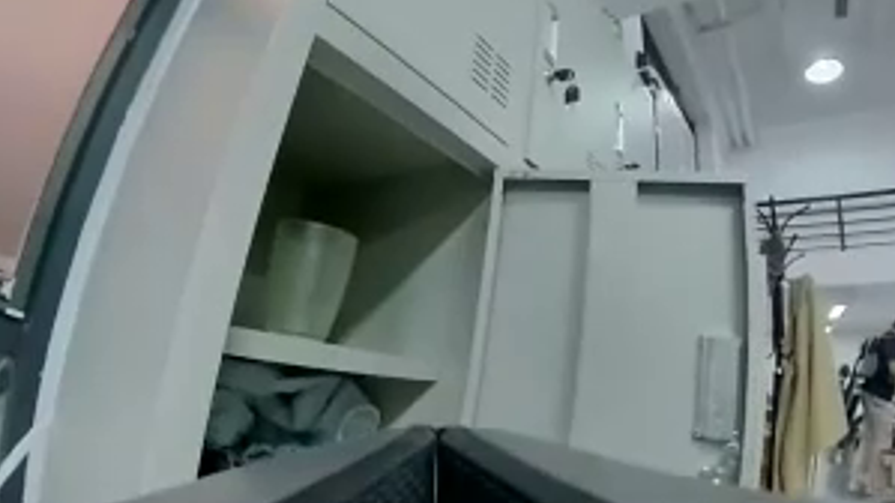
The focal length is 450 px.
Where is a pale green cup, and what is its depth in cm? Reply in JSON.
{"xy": [309, 276], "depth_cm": 38.6}
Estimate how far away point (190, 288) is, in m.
0.229
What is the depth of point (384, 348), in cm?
51.5
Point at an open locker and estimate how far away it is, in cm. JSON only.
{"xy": [405, 214], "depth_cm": 57.3}
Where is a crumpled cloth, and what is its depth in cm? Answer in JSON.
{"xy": [273, 408], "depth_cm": 47.9}
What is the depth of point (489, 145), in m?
0.460
